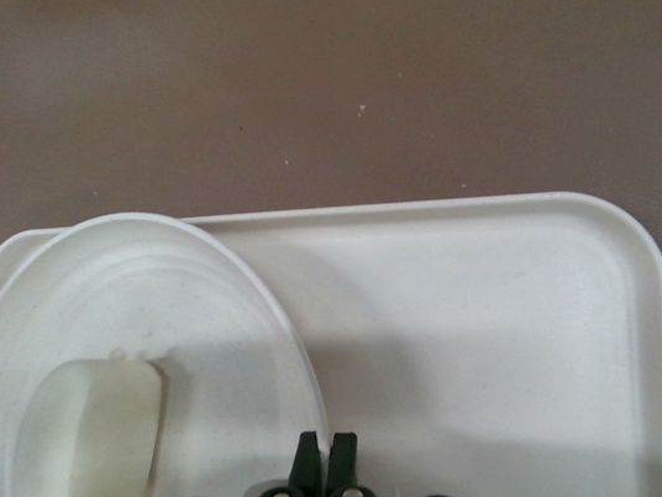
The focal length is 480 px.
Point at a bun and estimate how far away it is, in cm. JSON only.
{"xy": [92, 444], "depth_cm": 16.7}
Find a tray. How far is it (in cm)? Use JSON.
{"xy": [493, 357], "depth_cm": 17.4}
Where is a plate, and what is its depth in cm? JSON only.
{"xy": [124, 294], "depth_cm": 19.4}
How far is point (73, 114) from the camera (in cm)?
24.9
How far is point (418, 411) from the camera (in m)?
0.178
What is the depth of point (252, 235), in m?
0.208
